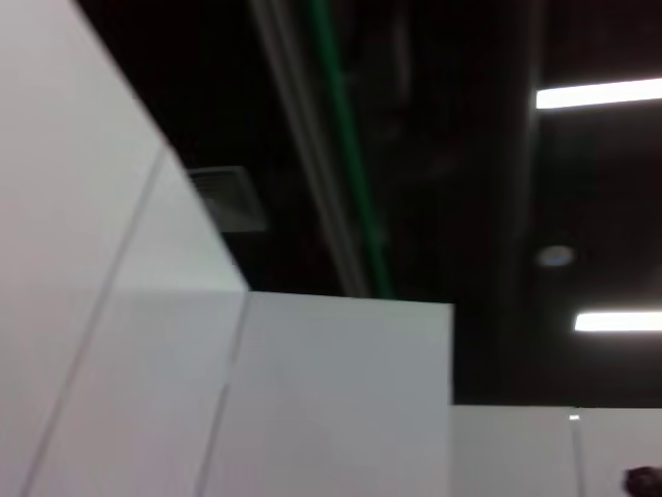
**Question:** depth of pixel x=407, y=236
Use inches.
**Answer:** About 153.9in from the camera.

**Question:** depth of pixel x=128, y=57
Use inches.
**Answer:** About 119.8in from the camera.

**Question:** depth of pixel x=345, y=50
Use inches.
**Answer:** About 111.4in from the camera.

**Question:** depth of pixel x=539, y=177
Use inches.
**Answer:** About 133.2in from the camera.

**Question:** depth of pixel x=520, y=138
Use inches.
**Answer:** About 122.0in from the camera.

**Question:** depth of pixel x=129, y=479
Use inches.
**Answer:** About 33.4in from the camera.

